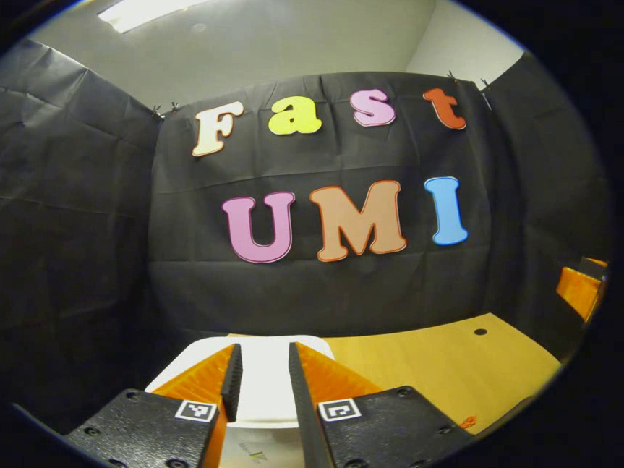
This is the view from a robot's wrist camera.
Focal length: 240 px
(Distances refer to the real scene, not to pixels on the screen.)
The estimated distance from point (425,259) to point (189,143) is 1.202 m.
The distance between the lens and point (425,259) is 0.796 m.
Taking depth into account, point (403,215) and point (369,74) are 0.782 m apart.
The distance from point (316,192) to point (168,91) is 1.484 m.
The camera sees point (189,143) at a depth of 0.922 m.
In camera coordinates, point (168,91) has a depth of 1.127 m.
